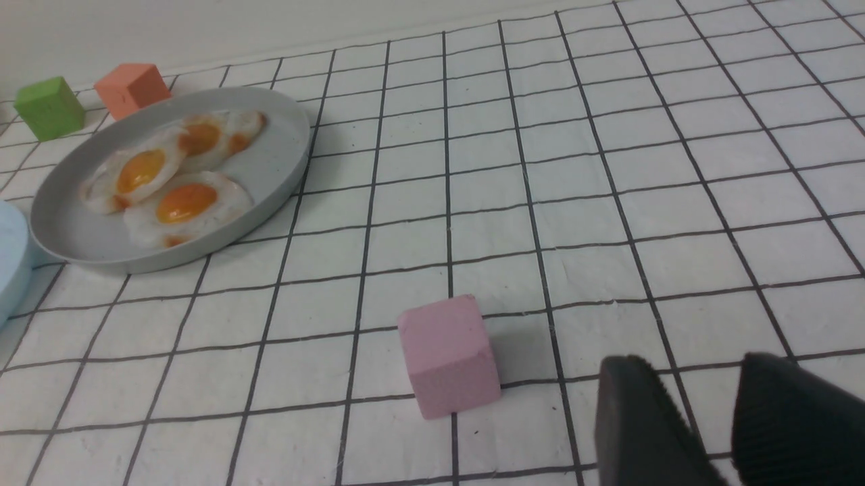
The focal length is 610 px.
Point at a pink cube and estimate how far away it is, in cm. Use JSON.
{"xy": [449, 354], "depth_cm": 24.3}
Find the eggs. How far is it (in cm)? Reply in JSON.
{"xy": [163, 182], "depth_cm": 40.2}
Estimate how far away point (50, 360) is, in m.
0.325
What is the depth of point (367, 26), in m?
0.544
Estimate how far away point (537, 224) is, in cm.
34.1
